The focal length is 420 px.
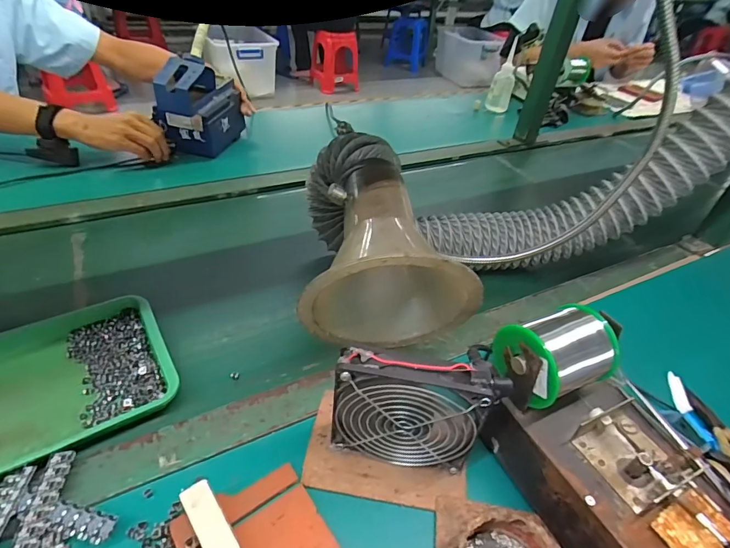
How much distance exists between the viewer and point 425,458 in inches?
14.42

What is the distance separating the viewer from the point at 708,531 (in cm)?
28.5

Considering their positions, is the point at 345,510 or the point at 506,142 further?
the point at 506,142

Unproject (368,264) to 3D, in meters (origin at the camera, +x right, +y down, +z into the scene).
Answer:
(0.003, -0.008, 0.354)

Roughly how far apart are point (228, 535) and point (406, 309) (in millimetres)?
260

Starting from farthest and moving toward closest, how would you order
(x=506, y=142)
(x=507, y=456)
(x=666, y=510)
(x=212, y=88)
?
1. (x=506, y=142)
2. (x=212, y=88)
3. (x=507, y=456)
4. (x=666, y=510)

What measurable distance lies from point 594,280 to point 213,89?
2.437 feet

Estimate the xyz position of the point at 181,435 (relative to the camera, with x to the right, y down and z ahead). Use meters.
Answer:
(-0.170, 0.149, 0.392)

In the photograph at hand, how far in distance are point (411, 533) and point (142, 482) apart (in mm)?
227

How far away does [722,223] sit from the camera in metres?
0.688

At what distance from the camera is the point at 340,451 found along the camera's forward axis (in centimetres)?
39.1

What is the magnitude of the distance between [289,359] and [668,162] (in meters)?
0.519

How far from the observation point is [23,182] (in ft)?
2.314

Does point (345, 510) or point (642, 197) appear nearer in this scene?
point (345, 510)

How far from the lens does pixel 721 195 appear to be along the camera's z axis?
25.95 inches

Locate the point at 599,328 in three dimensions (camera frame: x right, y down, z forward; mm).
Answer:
(193, 45, 348)

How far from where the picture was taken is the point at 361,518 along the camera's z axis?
0.345 m

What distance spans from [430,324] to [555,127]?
0.918 metres

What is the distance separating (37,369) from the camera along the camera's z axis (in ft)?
1.421

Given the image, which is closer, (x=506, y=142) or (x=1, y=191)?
(x=1, y=191)

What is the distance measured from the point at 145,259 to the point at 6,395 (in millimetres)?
233

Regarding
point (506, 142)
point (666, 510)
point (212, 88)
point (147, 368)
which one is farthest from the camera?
point (506, 142)

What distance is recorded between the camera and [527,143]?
1.001 metres
